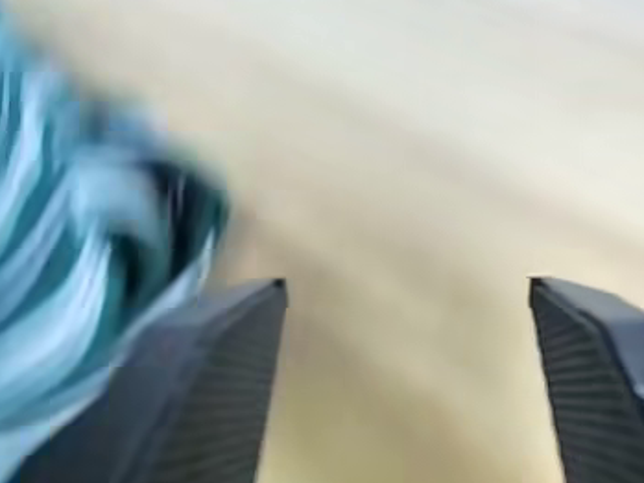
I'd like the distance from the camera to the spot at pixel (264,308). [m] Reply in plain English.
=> The range from the camera to the spot at pixel (264,308) is 0.094m.
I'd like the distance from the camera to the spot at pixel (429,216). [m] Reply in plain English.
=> The range from the camera to the spot at pixel (429,216) is 0.168m.
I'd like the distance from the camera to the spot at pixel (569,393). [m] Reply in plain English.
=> The range from the camera to the spot at pixel (569,393) is 0.082m.
